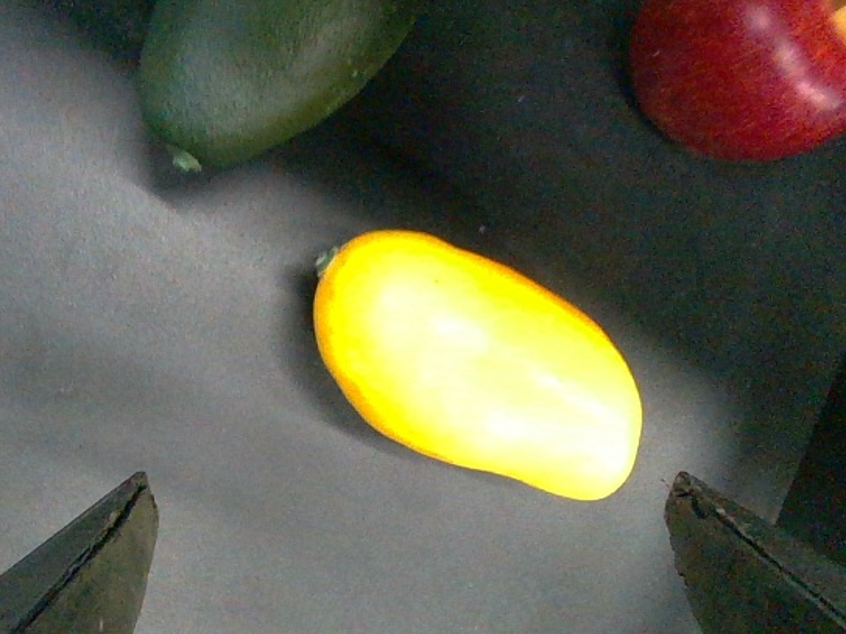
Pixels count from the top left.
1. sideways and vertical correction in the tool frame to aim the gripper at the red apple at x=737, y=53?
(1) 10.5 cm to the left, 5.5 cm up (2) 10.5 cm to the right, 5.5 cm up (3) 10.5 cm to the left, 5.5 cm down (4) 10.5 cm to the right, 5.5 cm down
2
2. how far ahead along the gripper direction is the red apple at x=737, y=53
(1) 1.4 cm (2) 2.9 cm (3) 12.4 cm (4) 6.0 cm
3
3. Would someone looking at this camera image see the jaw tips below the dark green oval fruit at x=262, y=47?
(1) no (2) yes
2
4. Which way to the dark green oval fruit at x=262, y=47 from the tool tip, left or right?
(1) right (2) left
2
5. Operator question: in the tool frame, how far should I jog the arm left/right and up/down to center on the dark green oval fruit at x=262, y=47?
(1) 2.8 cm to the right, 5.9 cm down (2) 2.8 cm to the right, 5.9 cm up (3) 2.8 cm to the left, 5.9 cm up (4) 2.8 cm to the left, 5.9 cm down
3
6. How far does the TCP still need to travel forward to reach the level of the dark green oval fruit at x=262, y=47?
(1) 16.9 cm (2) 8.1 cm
2
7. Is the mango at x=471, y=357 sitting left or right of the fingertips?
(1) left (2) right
2
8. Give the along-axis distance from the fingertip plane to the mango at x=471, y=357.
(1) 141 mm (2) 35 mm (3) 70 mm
3
